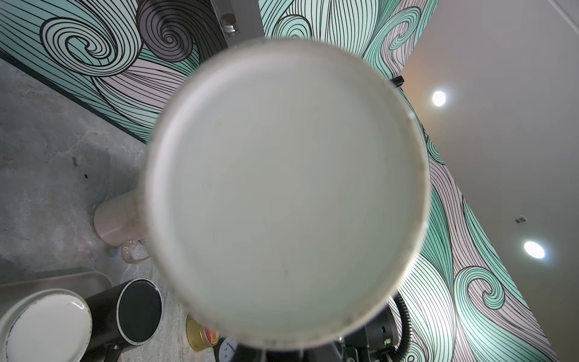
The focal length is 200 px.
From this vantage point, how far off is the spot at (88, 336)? Roughly 22.1 cm.
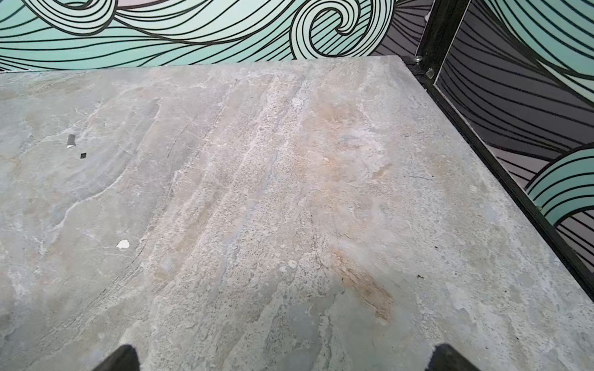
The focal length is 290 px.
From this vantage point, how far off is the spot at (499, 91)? Roughly 36.2 cm.
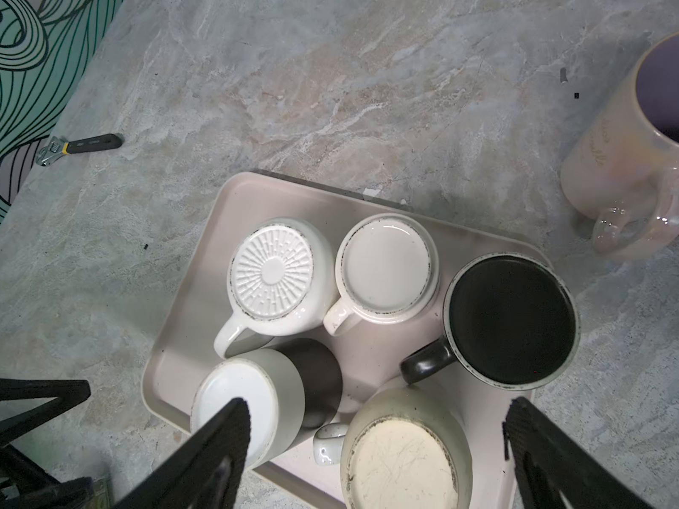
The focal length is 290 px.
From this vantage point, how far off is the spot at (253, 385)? Roughly 20.4 cm.
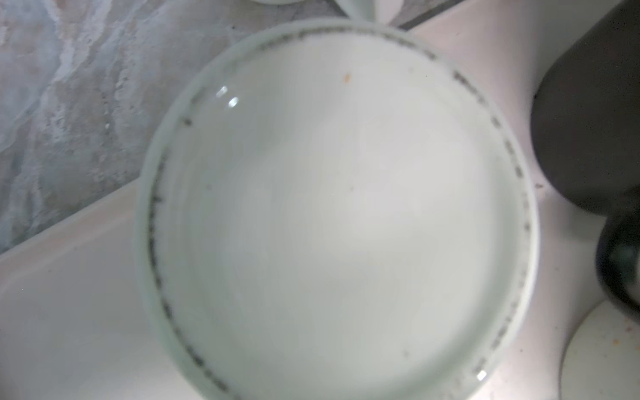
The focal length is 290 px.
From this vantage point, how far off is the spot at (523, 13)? Roughly 13.5 cm.
